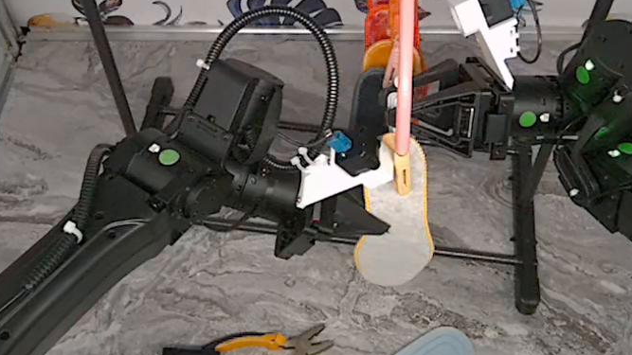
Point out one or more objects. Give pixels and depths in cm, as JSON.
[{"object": "yellow handled pliers", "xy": [303, 345], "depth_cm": 88.4}]
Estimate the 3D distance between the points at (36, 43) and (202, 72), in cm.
76.3
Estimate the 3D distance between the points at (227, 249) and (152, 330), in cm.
14.6
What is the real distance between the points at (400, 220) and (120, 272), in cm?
28.0
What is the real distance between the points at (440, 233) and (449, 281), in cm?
7.3
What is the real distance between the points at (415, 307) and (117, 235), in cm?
53.6
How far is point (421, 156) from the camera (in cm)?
65.4
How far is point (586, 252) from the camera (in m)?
0.98
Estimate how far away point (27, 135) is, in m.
1.10
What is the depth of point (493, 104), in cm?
60.3
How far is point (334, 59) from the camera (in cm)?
58.9
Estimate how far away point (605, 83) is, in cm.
57.4
